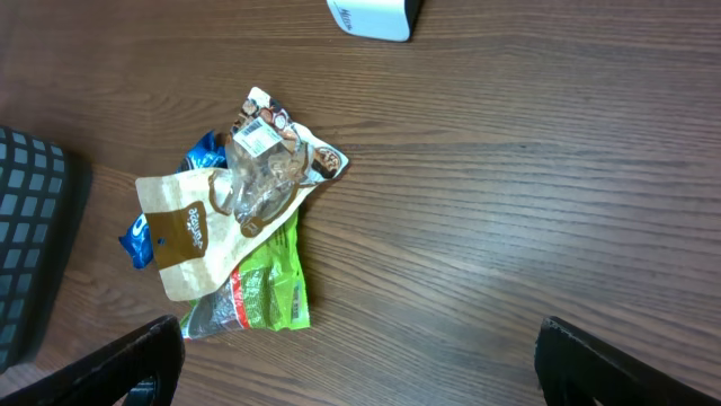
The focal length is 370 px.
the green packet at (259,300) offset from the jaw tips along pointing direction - 22.6 cm
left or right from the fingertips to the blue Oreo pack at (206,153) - left
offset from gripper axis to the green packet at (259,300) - 10.2 cm left and 17.7 cm down
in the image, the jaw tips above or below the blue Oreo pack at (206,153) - below
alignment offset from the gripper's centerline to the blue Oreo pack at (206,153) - 18.2 cm left and 5.8 cm down
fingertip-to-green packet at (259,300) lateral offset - 10.2 cm left
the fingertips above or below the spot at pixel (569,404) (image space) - above
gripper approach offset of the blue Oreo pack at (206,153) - 34.7 cm
